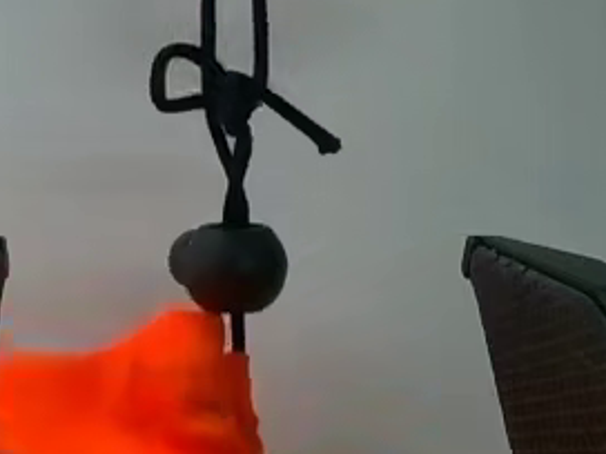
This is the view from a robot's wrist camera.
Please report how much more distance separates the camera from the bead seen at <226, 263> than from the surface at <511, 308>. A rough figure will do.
3 centimeters
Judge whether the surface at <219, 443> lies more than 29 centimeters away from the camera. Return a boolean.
false
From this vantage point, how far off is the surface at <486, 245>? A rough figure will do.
11 centimeters
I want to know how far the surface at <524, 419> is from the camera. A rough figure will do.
10 centimeters
